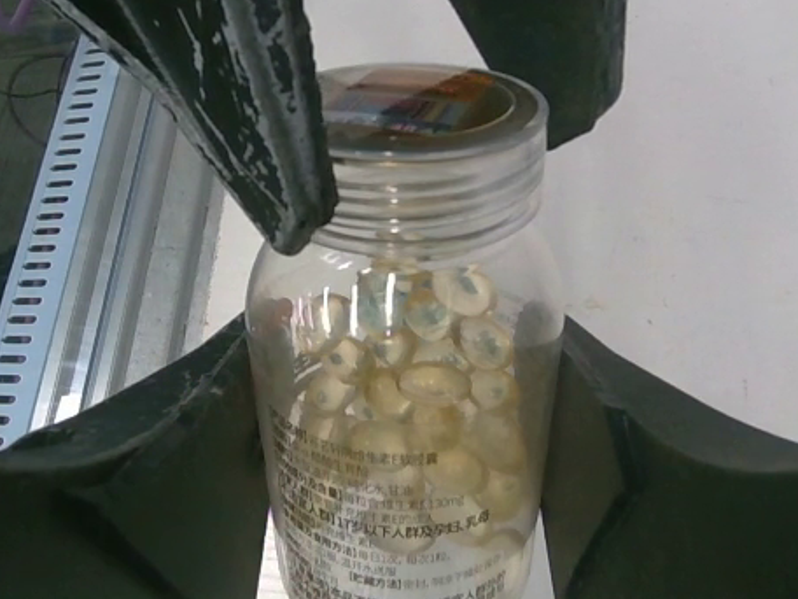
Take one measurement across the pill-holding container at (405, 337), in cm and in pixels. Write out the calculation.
Actual span ~ 4.8 cm
Edge pixels: (251, 356), (557, 356)
Apparent span = 557 - 251 = 306 px
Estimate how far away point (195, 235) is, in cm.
38.8
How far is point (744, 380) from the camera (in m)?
0.31
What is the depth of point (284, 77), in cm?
7.1
